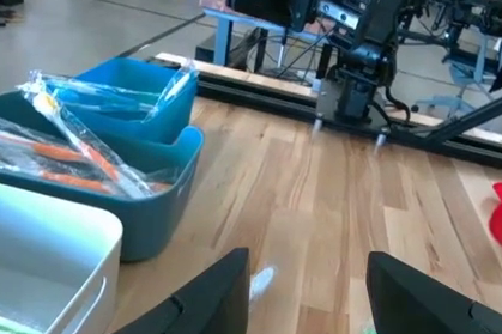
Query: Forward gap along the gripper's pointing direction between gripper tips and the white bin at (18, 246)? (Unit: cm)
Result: Around 16.2 centimeters forward.
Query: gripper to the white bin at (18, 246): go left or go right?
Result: Left for the white bin at (18, 246).
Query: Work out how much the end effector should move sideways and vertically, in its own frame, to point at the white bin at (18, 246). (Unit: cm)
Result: The gripper should go 20.2 centimeters left and 7.0 centimeters down.
